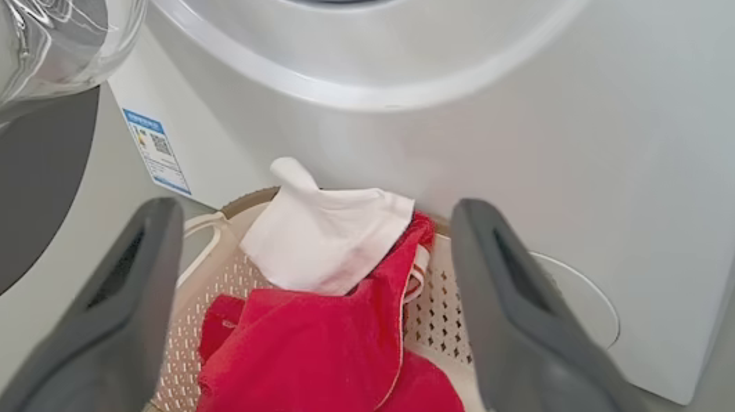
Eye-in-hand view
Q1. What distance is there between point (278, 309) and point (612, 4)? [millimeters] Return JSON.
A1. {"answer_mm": 298}

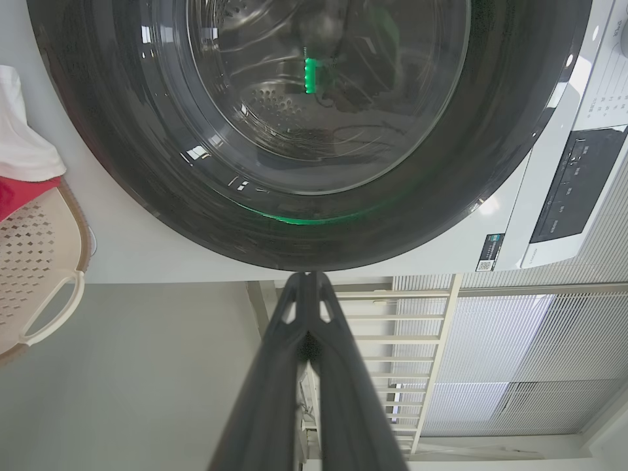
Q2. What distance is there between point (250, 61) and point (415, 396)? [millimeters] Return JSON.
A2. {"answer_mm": 2520}

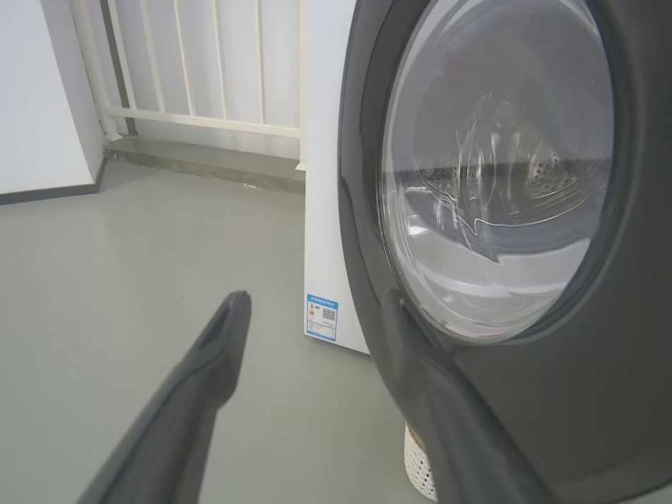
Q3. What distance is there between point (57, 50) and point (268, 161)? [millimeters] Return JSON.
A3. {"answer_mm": 954}

